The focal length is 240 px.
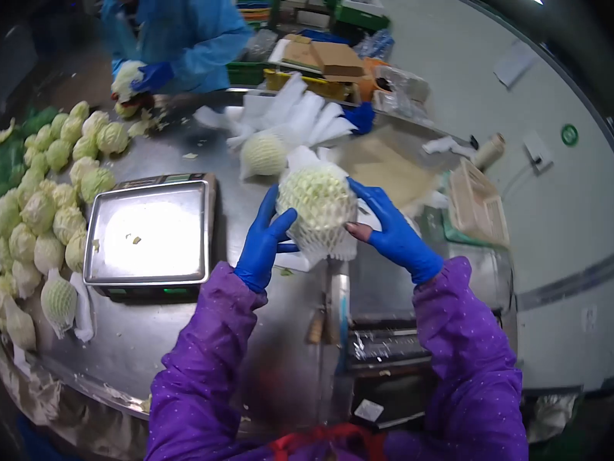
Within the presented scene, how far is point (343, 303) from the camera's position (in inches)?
16.54

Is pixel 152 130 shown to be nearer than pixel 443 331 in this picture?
No

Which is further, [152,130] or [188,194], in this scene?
[152,130]

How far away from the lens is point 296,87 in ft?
2.396

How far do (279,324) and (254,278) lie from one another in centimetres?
28.5

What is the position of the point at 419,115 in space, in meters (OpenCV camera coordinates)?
(0.697, -0.709, 1.218)

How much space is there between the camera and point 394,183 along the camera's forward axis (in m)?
0.675

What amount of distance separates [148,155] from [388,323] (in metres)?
0.833

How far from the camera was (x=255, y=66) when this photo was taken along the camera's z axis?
5.397ft

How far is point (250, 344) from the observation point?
19.88 inches

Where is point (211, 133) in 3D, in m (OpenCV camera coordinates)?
(-0.316, -0.325, 0.697)

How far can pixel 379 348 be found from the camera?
1.255 ft

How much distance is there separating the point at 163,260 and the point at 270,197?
282 mm

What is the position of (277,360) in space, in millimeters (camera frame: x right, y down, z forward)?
(-68, 308, 497)

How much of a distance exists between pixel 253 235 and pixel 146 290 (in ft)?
1.089

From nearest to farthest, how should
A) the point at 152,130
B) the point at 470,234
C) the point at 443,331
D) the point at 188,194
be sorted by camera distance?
1. the point at 443,331
2. the point at 188,194
3. the point at 470,234
4. the point at 152,130

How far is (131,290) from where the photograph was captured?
41.9 centimetres

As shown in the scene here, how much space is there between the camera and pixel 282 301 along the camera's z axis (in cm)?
55.5

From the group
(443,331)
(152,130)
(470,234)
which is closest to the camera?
(443,331)

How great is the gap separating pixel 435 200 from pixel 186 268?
698 millimetres

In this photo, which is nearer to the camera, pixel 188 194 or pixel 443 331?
pixel 443 331

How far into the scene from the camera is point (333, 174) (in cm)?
33.0

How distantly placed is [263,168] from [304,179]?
30.5 cm
